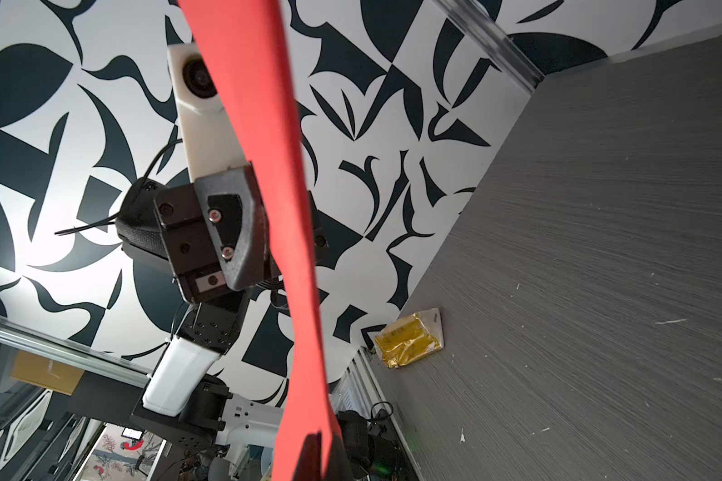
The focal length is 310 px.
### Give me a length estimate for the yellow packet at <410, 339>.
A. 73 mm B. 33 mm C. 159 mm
C.

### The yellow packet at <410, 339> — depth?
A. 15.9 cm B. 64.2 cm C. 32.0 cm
B.

